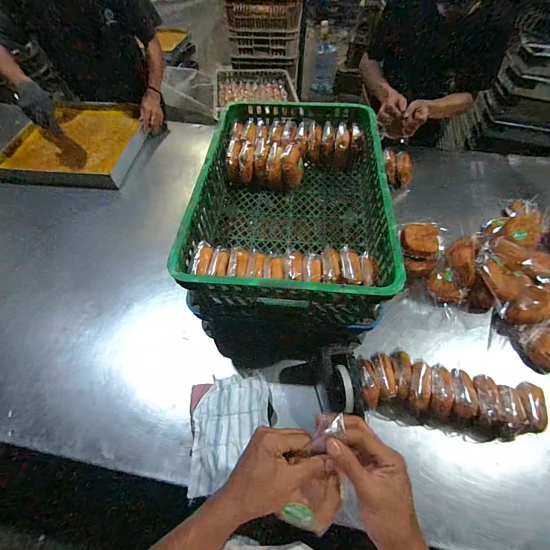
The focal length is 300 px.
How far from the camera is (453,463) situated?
58.9 cm

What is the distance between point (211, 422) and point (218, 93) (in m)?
1.519

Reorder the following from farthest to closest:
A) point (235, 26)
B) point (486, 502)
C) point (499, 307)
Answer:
point (235, 26)
point (499, 307)
point (486, 502)

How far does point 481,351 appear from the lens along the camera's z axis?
0.703 meters

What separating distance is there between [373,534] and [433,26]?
137.1cm

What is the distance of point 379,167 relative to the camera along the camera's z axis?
0.665m

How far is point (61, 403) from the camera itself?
62.2 cm

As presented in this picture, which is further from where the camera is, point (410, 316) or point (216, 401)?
point (410, 316)

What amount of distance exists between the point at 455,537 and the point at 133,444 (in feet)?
2.065

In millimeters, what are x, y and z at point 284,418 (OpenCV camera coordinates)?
(20, 303, 626)

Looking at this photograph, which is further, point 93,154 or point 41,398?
point 93,154

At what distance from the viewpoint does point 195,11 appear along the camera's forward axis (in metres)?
2.013

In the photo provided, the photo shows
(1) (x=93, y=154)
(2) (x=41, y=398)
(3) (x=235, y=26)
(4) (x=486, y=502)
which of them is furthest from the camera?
(3) (x=235, y=26)

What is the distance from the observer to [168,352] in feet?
2.290

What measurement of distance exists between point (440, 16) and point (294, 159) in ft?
2.504

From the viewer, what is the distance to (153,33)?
1.142 meters

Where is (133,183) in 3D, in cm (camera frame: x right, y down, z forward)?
(-49.1, -31.8, 103.2)

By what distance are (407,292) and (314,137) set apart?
0.481 metres

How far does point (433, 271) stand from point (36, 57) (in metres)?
1.432

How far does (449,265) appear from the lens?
0.743 m

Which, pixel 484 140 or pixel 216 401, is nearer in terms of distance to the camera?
pixel 216 401

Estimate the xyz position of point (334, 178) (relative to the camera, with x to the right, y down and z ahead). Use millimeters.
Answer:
(166, -269, 830)

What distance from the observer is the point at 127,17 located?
42.36 inches
